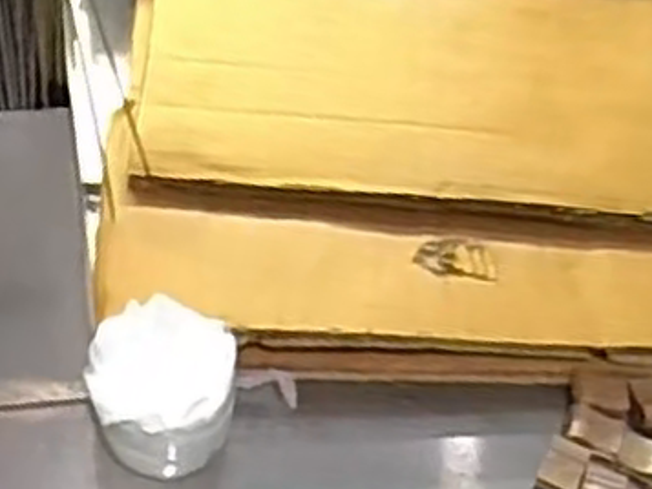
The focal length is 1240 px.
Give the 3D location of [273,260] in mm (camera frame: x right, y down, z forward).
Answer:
(-27, 8, 631)

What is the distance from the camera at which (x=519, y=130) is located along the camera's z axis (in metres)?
0.70

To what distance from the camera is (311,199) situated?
0.66m

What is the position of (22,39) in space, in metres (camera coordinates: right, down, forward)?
(-0.106, -0.072, 0.426)

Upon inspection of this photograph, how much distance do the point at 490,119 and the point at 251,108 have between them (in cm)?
13.7

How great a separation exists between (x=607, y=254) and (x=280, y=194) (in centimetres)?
17.8

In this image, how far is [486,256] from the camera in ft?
2.16

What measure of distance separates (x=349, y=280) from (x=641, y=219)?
6.71 inches

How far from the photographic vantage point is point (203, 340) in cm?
57.2

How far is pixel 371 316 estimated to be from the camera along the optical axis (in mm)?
617

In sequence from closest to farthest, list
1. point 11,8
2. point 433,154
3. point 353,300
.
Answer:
1. point 11,8
2. point 353,300
3. point 433,154

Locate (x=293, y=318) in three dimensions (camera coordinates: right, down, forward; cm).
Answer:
(-1.6, 3.6, 60.7)

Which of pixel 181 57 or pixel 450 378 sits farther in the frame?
pixel 181 57

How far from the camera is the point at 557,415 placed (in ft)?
2.07

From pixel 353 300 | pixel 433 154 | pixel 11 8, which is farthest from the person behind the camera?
pixel 433 154

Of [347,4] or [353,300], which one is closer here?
[353,300]

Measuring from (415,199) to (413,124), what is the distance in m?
0.05

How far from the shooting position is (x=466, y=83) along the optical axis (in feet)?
2.36

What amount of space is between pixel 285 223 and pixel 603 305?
0.17 meters

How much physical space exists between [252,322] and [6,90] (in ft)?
0.66

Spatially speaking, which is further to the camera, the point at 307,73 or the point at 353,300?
the point at 307,73

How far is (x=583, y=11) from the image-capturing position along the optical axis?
77.4 centimetres

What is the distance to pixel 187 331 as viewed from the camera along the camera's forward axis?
0.57m
